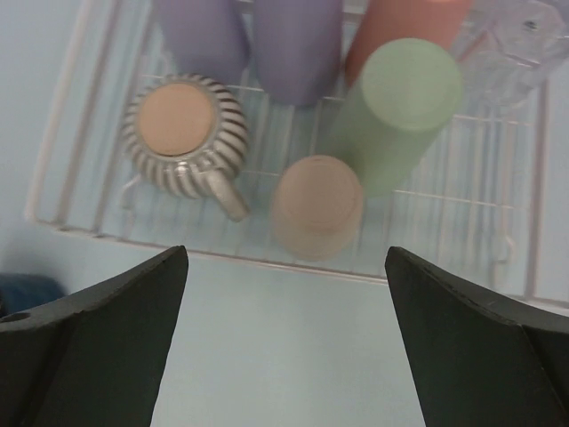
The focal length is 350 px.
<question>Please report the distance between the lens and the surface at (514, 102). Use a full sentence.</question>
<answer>The surface at (514, 102) appears at a camera distance of 0.293 m.</answer>
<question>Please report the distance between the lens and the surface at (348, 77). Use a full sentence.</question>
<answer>The surface at (348, 77) appears at a camera distance of 0.334 m.</answer>
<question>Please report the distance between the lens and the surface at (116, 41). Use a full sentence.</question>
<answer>The surface at (116, 41) appears at a camera distance of 0.403 m.</answer>
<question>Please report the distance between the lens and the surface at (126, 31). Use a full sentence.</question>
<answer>The surface at (126, 31) appears at a camera distance of 0.404 m.</answer>
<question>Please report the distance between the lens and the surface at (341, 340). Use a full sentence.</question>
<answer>The surface at (341, 340) appears at a camera distance of 0.344 m.</answer>
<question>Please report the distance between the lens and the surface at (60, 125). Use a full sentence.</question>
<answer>The surface at (60, 125) appears at a camera distance of 0.390 m.</answer>
